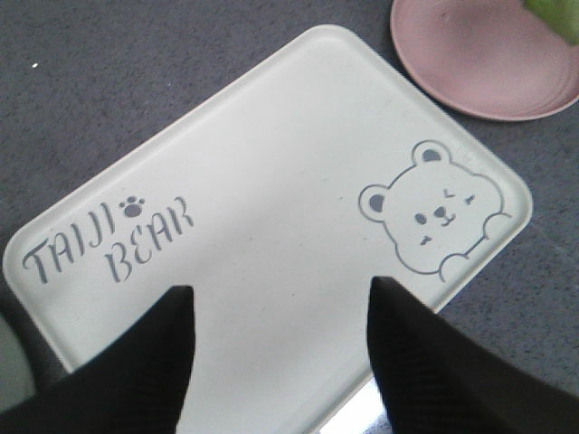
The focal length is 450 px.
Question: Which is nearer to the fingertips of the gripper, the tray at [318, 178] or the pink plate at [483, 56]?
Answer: The tray

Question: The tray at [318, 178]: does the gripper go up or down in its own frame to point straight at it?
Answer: Down

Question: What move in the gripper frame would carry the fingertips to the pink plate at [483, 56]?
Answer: 20.8 cm right, then 3.8 cm up, then 36.1 cm forward

